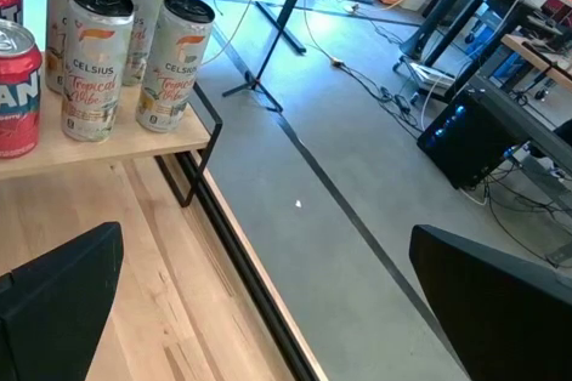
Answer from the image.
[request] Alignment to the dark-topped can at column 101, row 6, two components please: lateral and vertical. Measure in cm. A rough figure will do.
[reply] left 13; up 7
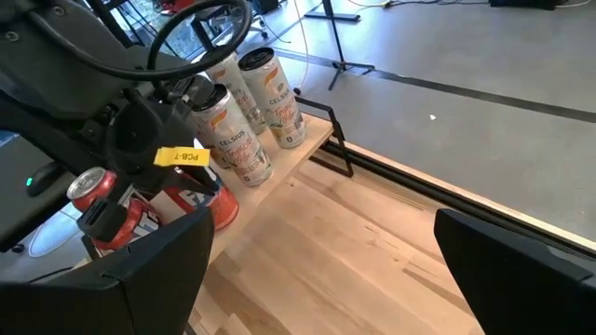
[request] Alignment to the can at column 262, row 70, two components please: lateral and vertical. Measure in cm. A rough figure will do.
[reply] left 7; up 4
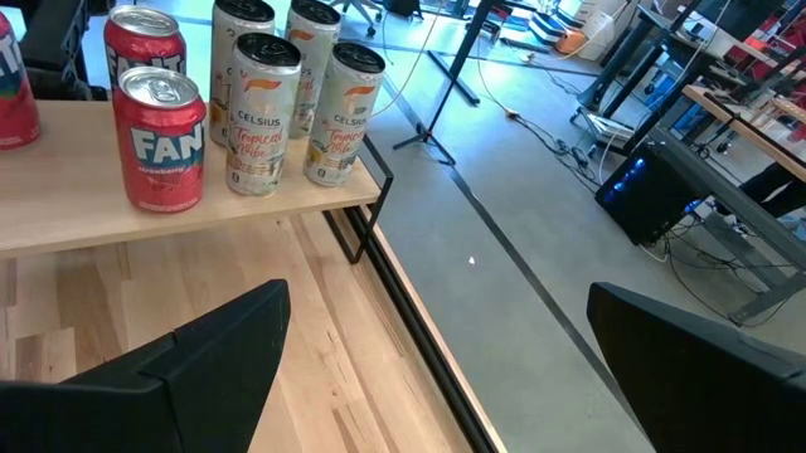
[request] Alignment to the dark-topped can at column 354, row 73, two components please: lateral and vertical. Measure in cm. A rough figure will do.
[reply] left 6; up 6
